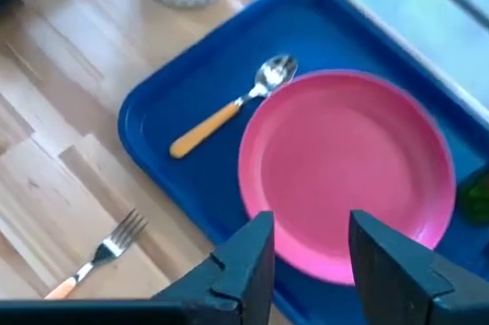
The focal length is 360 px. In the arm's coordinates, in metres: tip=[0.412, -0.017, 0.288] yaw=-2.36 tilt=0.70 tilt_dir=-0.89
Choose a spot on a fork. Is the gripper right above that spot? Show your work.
Fork: pixel (100, 256)
Going straight down, the gripper lands at: (267, 271)
Gap right in the picture ≈ -0.178 m
Gap up in the picture ≈ 0.012 m
Picture right, in the arm's axes = (cos(yaw), sin(yaw)) = (cos(-2.36), sin(-2.36)) = (-0.710, -0.704)
Picture up, in the arm's axes = (-sin(yaw), cos(yaw)) = (0.704, -0.710)
Move = gap right · picture right + gap up · picture up = -0.178 · (-0.710, -0.704) + 0.012 · (0.704, -0.710) = (0.135, 0.117) m
Target = tip + move = (0.412, -0.017) + (0.135, 0.117) = (0.547, 0.100) m
Length of the move = √(0.135² + 0.117²) = 0.179 m
Lined up (within 0.02 m)? 0.179 ≥ 0.02, so no
